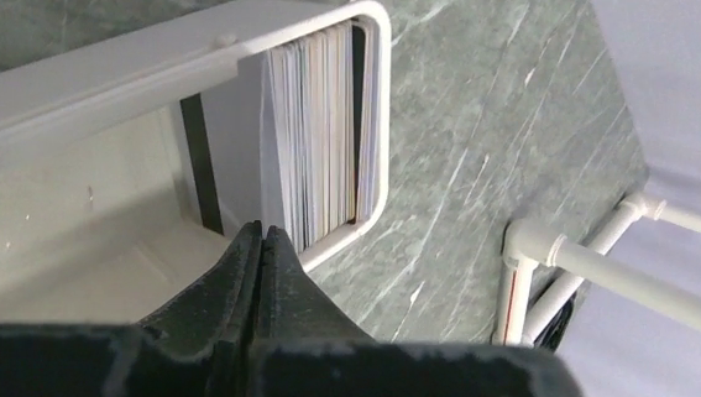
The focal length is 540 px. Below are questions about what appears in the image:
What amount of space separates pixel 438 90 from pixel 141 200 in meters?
0.21

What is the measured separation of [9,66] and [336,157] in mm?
114

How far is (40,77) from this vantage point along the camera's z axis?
0.474ft

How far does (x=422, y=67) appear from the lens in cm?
32.2

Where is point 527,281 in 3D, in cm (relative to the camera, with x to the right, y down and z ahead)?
(17.2, 8.1, 55.1)

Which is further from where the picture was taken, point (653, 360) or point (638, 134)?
point (653, 360)

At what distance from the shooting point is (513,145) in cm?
46.5

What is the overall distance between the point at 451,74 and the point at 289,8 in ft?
0.61

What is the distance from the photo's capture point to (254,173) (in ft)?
0.59

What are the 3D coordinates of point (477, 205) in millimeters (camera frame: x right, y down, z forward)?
(105, 6, 461)

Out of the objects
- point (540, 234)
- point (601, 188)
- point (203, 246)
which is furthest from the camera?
point (601, 188)

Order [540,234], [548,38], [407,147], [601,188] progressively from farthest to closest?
[601,188], [540,234], [548,38], [407,147]

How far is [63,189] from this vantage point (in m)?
0.18

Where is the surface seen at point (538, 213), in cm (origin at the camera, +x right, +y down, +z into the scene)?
(19.5, 1.5, 58.5)

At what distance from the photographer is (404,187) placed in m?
0.36

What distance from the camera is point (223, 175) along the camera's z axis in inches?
7.70

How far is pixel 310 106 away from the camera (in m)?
0.18

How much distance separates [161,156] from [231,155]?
1.59 inches

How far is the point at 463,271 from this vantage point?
495 mm

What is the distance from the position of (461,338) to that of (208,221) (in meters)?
0.41

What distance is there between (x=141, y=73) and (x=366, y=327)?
0.30 meters

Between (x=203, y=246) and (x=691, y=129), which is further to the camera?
(x=691, y=129)

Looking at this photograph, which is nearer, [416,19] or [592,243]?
[416,19]
